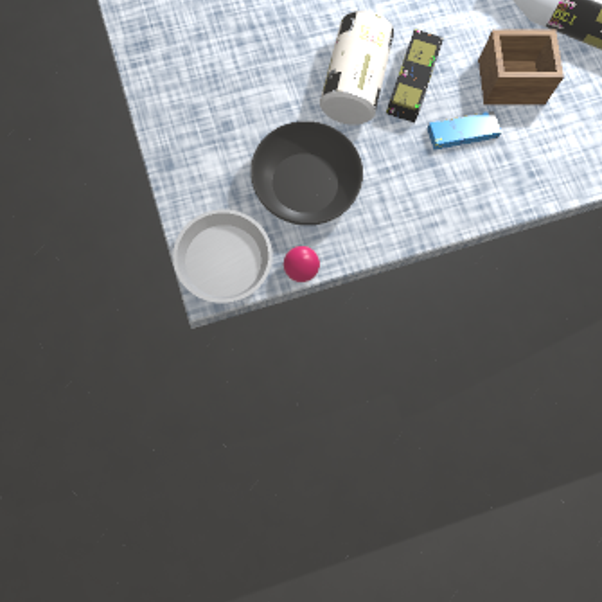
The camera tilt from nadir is 17 degrees.
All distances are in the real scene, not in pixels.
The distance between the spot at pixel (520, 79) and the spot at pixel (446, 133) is 10.2 centimeters.
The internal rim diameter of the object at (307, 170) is 12.4 centimeters.
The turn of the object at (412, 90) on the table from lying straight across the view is 71 degrees.
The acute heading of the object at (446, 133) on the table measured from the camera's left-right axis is 13 degrees.
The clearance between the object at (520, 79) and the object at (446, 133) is 1.7 centimeters.
